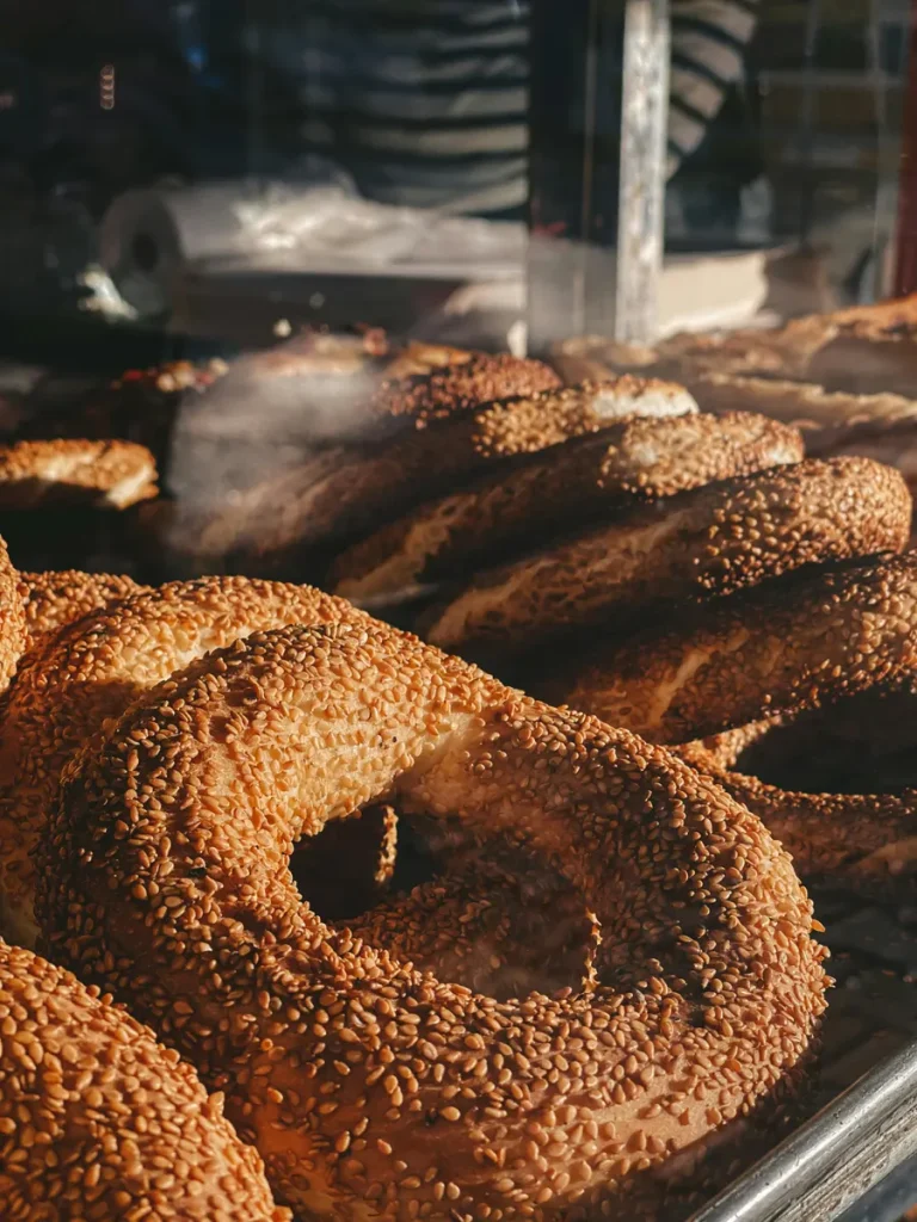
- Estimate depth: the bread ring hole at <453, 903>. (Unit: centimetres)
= 30.2
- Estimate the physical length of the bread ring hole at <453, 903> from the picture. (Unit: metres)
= 0.050
